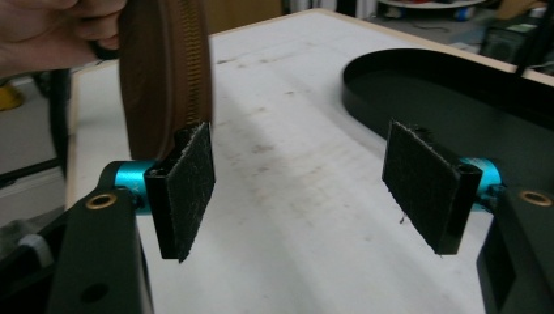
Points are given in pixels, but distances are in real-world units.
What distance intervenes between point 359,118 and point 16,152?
2119 mm

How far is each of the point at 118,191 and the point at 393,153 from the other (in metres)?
0.089

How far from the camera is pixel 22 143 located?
5.682ft

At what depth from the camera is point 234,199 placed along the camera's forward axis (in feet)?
0.790

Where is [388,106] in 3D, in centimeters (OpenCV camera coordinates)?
(12.8, -5.7, 32.5)

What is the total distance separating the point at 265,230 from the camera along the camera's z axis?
214mm

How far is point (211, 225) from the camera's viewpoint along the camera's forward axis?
0.223 m

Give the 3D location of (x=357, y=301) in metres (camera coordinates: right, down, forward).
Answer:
(0.049, 0.087, 0.170)

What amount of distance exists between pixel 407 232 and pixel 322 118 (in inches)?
6.26

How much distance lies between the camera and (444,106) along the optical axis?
31.5cm

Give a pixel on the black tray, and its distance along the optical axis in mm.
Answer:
(459,85), 339 mm

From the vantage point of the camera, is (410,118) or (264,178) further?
(410,118)

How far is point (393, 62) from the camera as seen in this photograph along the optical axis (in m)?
0.379

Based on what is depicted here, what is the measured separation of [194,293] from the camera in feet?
0.601

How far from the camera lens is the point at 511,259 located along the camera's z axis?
0.062 m

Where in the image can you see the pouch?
(162, 72)

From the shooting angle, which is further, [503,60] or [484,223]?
[503,60]

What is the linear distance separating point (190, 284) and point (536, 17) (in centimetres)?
180.6

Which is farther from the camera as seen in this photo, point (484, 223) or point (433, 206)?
point (484, 223)
